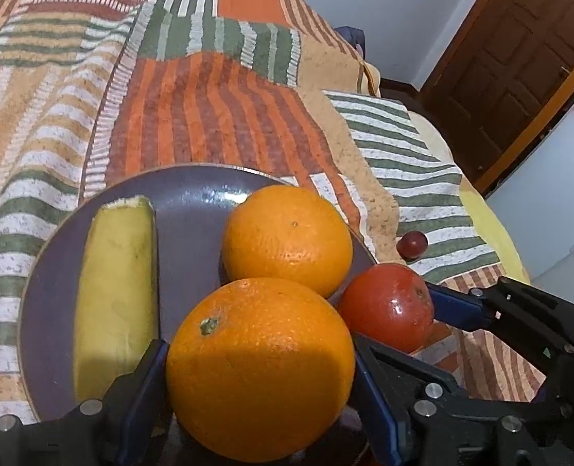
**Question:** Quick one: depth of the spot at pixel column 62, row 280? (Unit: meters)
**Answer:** 0.127 meters.

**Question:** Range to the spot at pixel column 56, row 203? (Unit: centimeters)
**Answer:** 15.6 centimeters.

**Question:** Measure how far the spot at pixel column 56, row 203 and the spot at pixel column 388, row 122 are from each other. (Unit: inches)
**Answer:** 12.9 inches.

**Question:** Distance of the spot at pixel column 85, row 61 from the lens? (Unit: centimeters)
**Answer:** 21.2 centimeters.

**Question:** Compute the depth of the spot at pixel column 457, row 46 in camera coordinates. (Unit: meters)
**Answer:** 1.589 meters.

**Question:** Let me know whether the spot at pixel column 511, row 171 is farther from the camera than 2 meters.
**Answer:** Nope.

